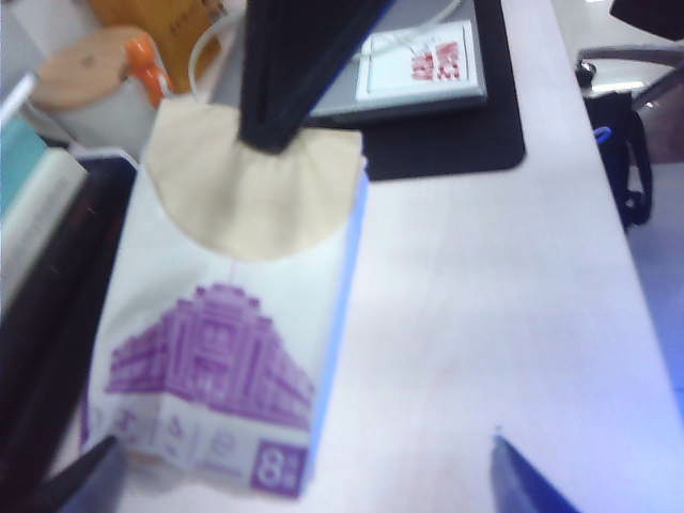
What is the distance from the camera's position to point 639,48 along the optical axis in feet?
4.540

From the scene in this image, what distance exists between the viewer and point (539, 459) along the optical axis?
0.218 meters

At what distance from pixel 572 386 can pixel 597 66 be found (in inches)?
67.28

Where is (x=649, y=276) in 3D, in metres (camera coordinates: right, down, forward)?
(0.676, 0.042, 1.106)

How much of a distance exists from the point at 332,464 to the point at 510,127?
0.837 ft

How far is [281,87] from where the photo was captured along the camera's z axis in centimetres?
10.5

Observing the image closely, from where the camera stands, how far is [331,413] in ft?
0.827

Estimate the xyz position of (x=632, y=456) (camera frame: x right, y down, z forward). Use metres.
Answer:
(0.122, 0.086, 0.211)

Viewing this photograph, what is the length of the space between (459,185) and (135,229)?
254mm

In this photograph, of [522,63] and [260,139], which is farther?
[522,63]

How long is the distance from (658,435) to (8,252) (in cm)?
35.4

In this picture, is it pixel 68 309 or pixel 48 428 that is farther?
pixel 68 309

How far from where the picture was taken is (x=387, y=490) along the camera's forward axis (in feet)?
0.735

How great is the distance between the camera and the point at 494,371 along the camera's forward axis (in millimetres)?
247

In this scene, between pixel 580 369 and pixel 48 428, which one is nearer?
pixel 580 369

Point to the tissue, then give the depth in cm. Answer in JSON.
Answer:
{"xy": [257, 187], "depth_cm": 10.7}

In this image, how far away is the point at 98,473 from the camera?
0.083 m

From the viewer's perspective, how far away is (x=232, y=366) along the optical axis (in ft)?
0.319
